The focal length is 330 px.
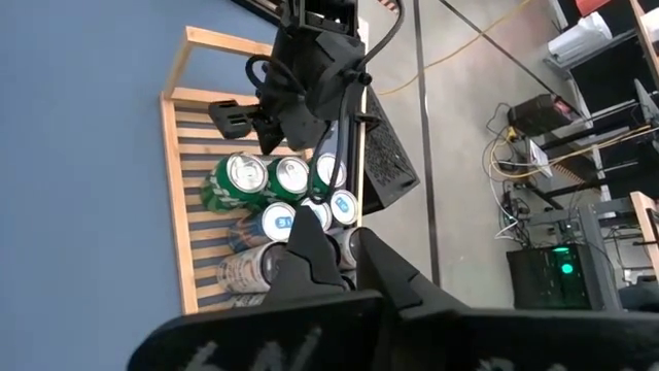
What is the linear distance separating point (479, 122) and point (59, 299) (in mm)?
3105

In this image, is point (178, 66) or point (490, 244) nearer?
point (178, 66)

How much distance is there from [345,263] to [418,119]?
2139 millimetres

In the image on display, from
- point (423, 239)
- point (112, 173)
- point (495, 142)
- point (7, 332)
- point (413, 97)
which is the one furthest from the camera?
point (495, 142)

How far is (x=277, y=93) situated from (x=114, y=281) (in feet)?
1.02

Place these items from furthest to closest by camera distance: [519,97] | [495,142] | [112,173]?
[519,97] → [495,142] → [112,173]

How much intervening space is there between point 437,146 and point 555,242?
143.4cm

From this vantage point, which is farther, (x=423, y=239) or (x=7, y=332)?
(x=423, y=239)

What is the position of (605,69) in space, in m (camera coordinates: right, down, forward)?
(3.115, -1.356, 3.781)

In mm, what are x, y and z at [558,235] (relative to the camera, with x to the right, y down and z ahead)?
(1864, 399, 2749)

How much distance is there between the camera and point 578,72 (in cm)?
403.5

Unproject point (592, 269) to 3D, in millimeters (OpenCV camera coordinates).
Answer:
(1835, 582, 2343)

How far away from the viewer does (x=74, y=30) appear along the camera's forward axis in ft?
1.52

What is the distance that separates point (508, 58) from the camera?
3715 millimetres

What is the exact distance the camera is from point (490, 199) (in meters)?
2.72

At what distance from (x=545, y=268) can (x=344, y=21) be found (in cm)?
281.7

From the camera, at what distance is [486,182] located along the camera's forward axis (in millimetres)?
2752

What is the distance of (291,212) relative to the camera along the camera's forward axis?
43.2cm

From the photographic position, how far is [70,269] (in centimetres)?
39.2

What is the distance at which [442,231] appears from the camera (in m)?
2.25

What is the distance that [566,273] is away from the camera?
8.068ft

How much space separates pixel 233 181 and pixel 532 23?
5344 mm

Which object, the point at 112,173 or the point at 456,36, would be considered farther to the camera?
the point at 456,36
